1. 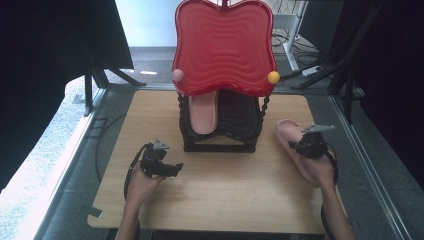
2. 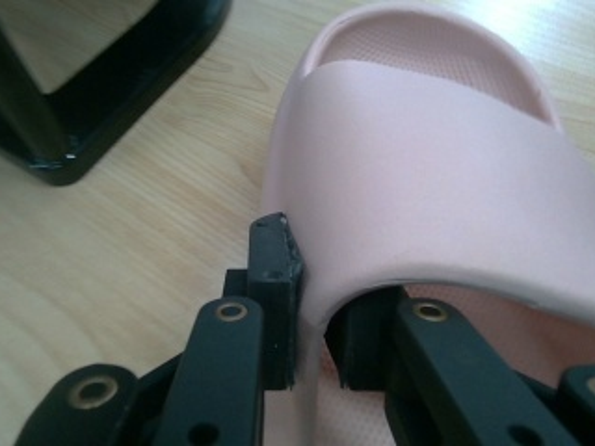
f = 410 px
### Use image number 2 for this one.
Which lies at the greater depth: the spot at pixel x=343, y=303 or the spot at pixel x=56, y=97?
the spot at pixel x=56, y=97

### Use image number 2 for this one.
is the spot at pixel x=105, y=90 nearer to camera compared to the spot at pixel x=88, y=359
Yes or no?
no

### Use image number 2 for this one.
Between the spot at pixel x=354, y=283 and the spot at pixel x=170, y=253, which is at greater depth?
the spot at pixel x=170, y=253

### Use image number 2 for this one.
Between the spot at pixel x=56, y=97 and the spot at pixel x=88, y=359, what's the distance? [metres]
0.126 meters

